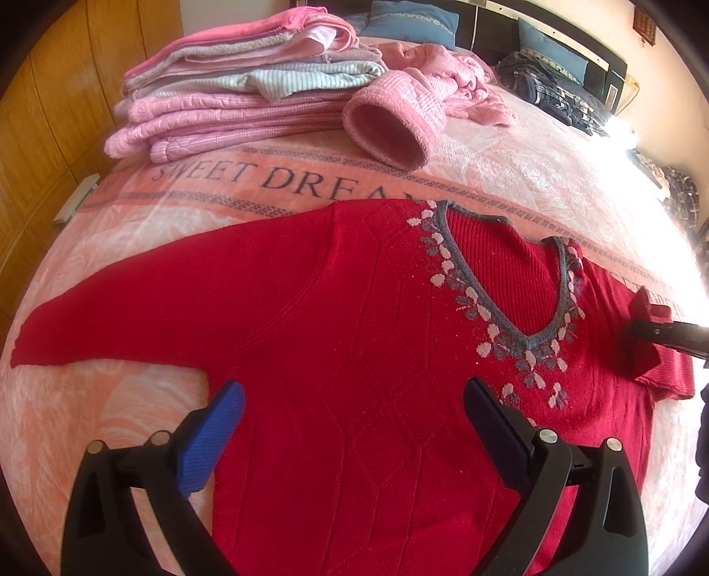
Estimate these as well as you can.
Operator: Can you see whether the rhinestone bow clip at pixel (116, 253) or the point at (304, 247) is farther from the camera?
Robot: No rhinestone bow clip in view, so I can't say.
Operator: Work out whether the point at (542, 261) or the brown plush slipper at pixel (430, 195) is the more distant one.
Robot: I don't see any brown plush slipper in this image.
